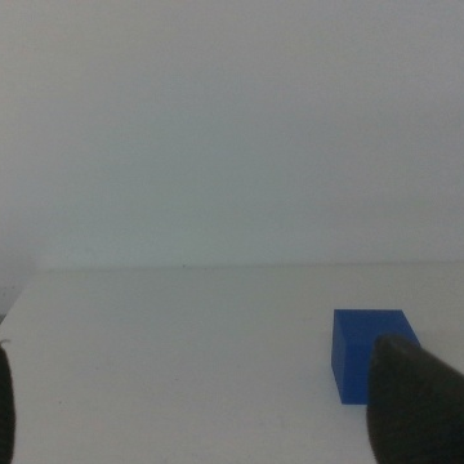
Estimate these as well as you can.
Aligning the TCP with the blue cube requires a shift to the right.
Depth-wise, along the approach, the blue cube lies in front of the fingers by 27.8 cm.
